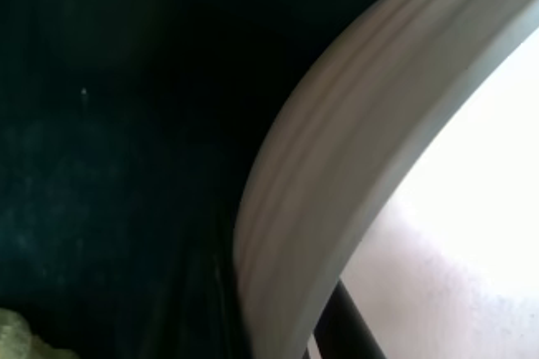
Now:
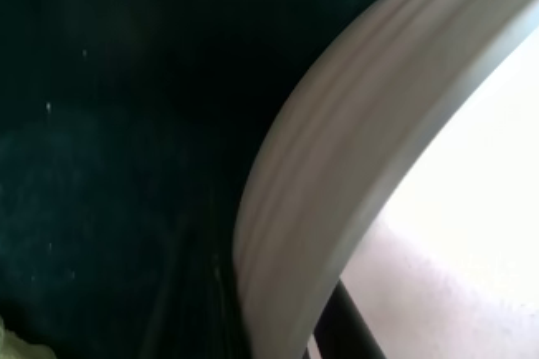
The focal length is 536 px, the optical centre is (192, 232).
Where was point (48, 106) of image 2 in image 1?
[84, 92]
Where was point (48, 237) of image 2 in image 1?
[78, 234]
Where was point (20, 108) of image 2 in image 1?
[53, 93]
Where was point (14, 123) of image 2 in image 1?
[45, 110]
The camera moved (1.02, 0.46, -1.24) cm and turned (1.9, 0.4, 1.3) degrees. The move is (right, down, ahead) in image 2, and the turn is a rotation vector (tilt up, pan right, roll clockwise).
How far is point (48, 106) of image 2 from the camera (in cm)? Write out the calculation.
Same point in image 1: (84, 92)
Lens distortion: small
Corrected for the turn = (84, 92) rotated by (-1.9, -0.4, -1.3) degrees = (78, 113)
Parallax in x = 78 − 48 = 30 px
Pixels from centre = 78 − 192 = -114 px
Depth = (focal length × move right − pixels from centre × move ahead) / parallax = (536 × 1.02 − (-114) × (-1.24)) / 30 = (546.72 − 141.36) / 30 = 405.36 / 30 = 13.5 cm
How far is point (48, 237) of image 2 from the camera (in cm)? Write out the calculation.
Same point in image 1: (78, 234)
Lens distortion: small
Corrected for the turn = (78, 234) rotated by (-1.9, -0.4, -1.3) degrees = (74, 254)
Parallax in x = 74 − 48 = 26 px
Pixels from centre = 74 − 192 = -118 px
Depth = (focal length × move right − pixels from centre × move ahead) / parallax = (536 × 1.02 − (-118) × (-1.24)) / 26 = (546.72 − 146.32) / 26 = 400.4 / 26 = 15.4 cm
